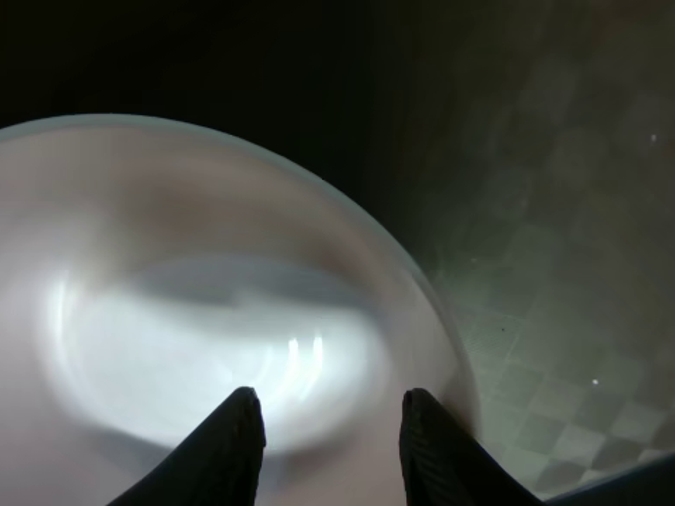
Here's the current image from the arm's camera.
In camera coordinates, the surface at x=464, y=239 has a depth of 11.8 centimetres.
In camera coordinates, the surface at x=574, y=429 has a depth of 13.3 centimetres.
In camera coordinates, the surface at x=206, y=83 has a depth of 10.8 centimetres.
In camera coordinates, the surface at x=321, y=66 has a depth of 10.7 centimetres.
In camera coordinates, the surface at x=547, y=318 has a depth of 12.3 centimetres.
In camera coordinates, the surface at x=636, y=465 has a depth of 13.6 centimetres.
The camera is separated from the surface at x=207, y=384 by 12.9 centimetres.
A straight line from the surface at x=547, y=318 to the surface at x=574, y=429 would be 3.7 centimetres long.
